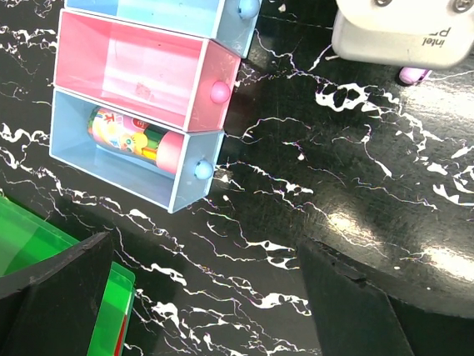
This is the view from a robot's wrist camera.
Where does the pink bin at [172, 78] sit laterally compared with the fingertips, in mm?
left 38 mm

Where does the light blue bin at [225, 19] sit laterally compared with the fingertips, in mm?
right 14 mm

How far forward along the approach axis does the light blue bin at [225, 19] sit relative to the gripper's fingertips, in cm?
19.1 cm

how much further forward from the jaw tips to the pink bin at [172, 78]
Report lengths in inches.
9.5 in

